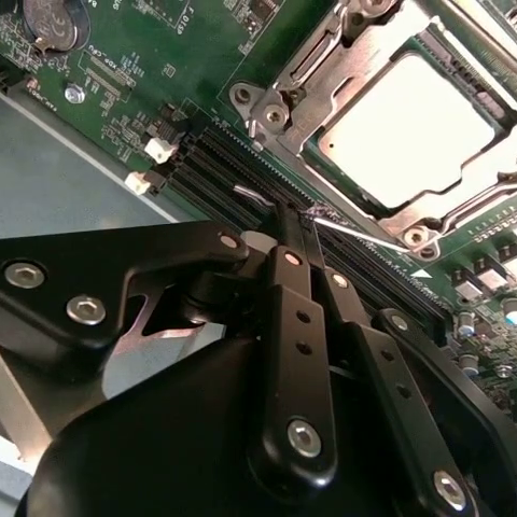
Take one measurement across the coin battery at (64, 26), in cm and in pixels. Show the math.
Real size ≈ 2.2 cm
Opposite edges: (27, 26), (89, 26)
Size in the image = 89 − 27 = 62 px
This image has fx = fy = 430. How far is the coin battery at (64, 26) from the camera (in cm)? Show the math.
Depth = focal length × real size / size in the image = 430 × 2.2 / 62 = 15.3 cm
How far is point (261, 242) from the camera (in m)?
0.129
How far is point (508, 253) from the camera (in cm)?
15.7
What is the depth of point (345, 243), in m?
0.177
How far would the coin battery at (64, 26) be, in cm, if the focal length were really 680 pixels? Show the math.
Depth = focal length × real size / size in the image = 680 × 2.2 / 62 = 24.1 cm
